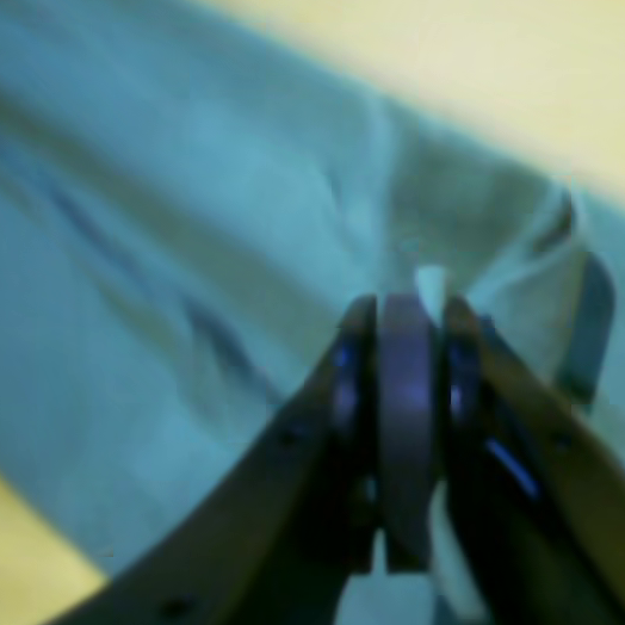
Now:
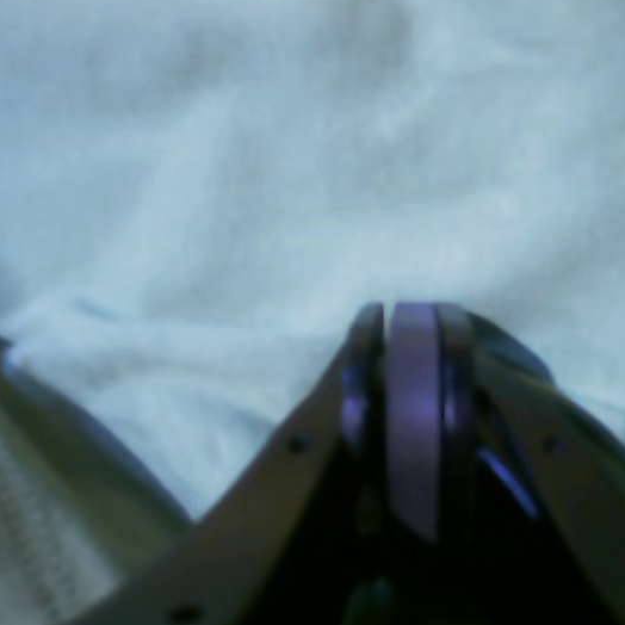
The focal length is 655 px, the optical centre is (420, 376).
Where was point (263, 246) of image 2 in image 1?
hidden
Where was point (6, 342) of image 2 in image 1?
hidden
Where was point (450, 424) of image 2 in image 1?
moved
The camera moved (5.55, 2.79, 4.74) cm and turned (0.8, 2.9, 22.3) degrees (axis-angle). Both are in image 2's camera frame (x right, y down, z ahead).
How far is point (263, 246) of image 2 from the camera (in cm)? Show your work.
Same point in image 1: hidden, so can't triangulate
Estimated depth ~ 12.8 cm
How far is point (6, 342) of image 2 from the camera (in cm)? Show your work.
Same point in image 1: hidden, so can't triangulate
Estimated depth ~ 14.1 cm
